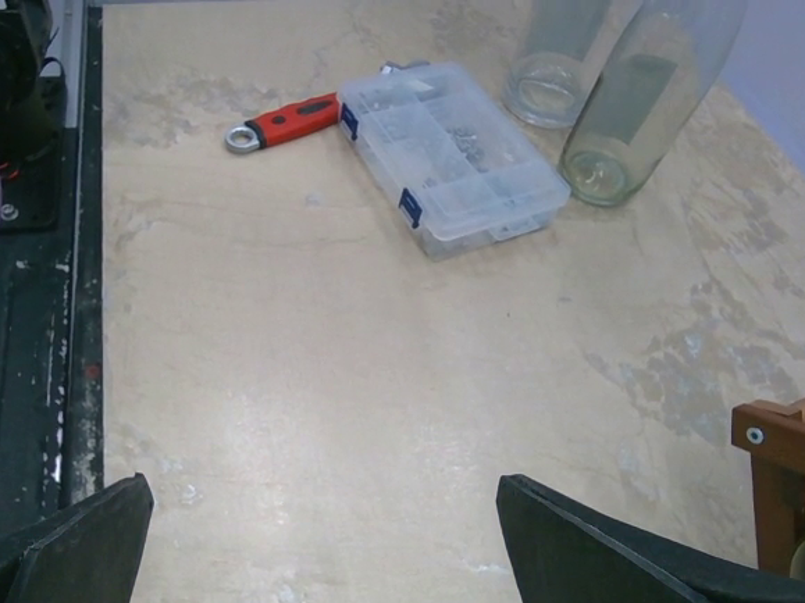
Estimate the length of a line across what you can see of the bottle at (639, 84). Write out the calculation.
Actual size ≈ 8.0 cm
Endpoints: (607, 62), (689, 117)
Size in the image = sqrt((689 - 607)^2 + (117 - 62)^2) = 99 px
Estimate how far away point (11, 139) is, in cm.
49.0
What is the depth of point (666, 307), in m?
0.510
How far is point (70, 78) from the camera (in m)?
0.606
